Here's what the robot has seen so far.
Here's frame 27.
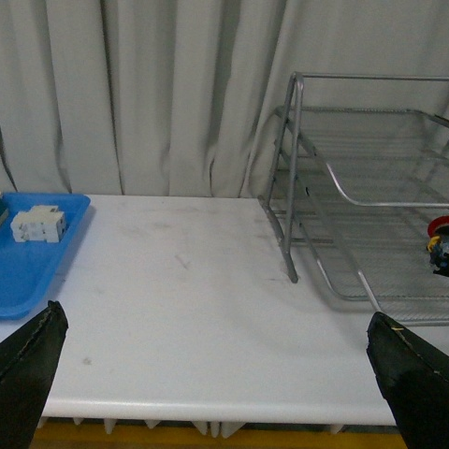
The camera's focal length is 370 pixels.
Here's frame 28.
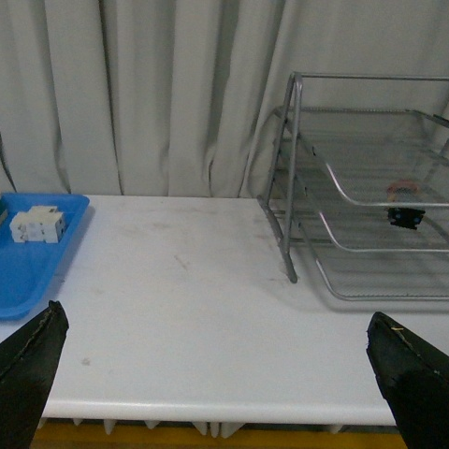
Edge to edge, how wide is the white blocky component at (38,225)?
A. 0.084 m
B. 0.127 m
A.
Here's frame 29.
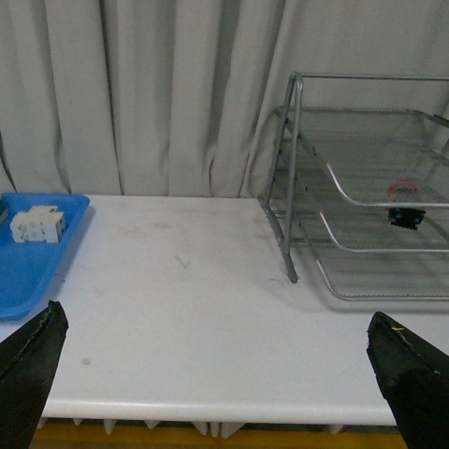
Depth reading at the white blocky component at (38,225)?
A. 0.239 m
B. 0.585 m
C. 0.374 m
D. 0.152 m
B.
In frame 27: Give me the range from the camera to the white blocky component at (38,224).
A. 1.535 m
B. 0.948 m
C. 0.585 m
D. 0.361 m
C.
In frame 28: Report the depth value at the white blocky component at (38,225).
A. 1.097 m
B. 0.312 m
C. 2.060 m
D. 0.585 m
D.
